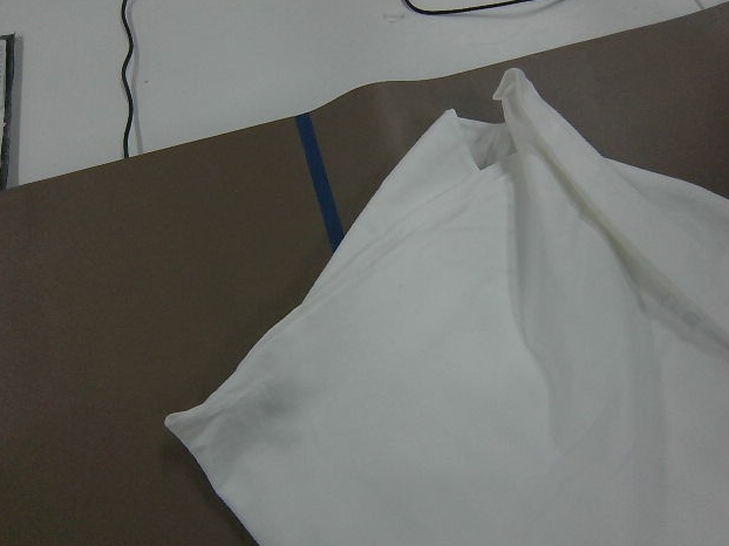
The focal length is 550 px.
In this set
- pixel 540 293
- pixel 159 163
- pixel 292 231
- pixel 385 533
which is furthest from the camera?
pixel 159 163

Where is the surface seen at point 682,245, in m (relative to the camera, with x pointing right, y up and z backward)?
(0.190, 0.016, -0.324)

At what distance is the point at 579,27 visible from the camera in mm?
522

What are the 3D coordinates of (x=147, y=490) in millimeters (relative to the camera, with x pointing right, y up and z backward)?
(-117, -117, -292)

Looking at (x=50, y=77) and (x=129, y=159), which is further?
(x=50, y=77)

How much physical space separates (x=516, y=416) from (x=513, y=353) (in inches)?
1.38

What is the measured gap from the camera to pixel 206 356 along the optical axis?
319 mm

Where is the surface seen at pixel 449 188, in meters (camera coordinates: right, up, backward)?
(0.055, 0.055, -0.351)

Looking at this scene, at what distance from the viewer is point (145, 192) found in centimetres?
36.3

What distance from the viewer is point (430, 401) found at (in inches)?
11.76

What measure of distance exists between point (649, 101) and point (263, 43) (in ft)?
1.18

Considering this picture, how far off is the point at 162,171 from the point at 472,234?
0.21 metres

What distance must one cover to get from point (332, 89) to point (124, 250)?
0.26 m

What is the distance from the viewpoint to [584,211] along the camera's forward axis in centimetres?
33.7

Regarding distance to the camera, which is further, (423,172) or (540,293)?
(423,172)

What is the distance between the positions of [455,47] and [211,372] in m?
0.39

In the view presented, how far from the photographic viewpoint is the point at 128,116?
0.52 meters

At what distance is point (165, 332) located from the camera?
32.6 centimetres

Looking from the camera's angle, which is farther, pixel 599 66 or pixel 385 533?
pixel 599 66

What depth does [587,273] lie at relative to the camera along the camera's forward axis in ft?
1.05

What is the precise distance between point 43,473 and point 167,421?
82 millimetres

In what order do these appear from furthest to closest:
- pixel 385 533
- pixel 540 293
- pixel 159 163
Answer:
pixel 159 163 → pixel 540 293 → pixel 385 533

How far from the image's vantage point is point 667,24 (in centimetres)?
38.9
